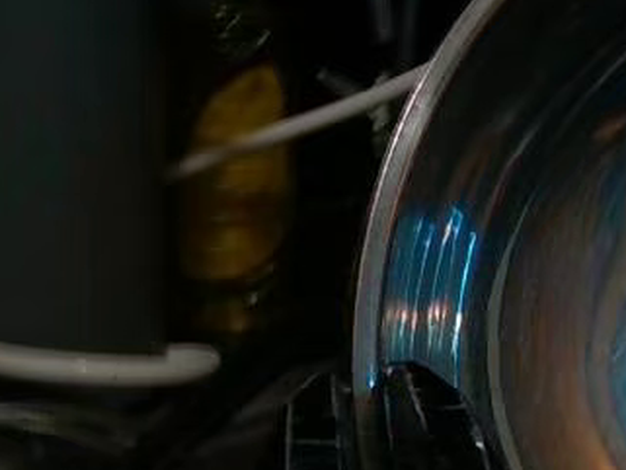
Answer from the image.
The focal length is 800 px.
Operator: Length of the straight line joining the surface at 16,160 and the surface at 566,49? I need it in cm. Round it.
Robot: approximately 30 cm
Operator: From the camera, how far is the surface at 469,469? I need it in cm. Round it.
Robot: approximately 8 cm
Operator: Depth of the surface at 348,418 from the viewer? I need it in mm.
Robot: approximately 90 mm
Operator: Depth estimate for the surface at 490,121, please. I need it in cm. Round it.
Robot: approximately 13 cm
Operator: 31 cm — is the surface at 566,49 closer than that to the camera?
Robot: yes
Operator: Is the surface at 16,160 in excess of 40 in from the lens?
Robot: no
